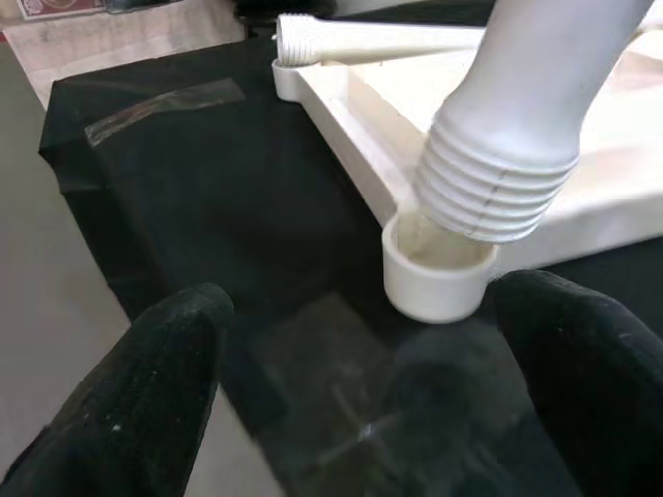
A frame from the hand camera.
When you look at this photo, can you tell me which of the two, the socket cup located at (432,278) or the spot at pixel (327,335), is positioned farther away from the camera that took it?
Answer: The more distant is the spot at pixel (327,335).
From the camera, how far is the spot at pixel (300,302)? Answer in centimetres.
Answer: 24.3 cm, roughly.
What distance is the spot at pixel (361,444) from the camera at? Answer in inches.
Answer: Roughly 7.1 in.
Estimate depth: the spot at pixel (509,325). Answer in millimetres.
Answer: I'd say 97 mm.
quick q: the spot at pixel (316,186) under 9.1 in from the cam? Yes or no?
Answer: no
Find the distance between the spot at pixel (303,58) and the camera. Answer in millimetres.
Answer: Estimated at 373 mm.
